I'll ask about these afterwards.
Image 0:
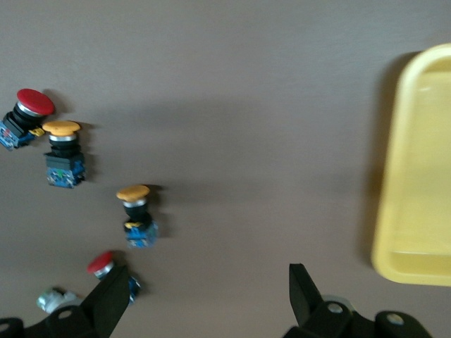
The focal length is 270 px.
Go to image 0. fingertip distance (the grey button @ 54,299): 15.7 inches
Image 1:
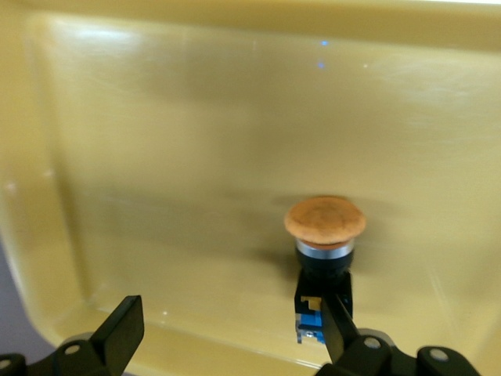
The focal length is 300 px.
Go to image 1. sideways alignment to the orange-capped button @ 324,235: right by 1.7 inches
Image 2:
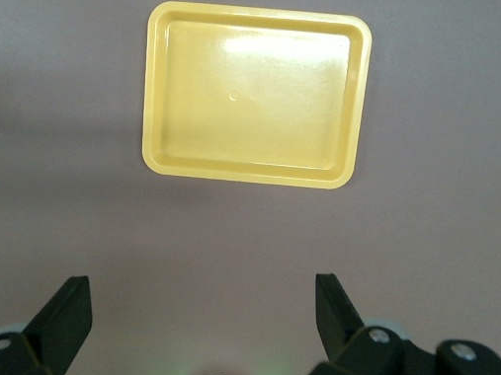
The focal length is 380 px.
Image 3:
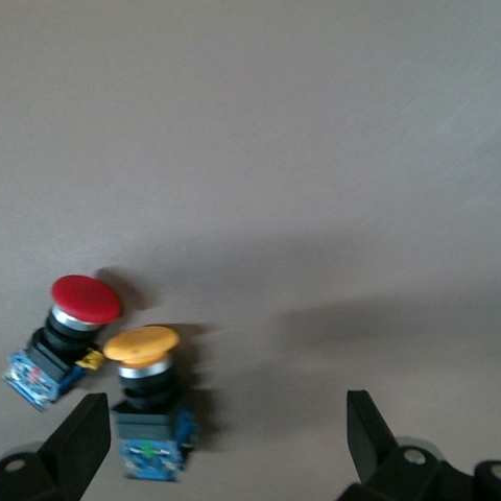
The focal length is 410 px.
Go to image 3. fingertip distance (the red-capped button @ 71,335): 4.2 inches
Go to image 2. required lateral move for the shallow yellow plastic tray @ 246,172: right
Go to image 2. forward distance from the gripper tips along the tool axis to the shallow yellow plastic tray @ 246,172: 17.4 inches
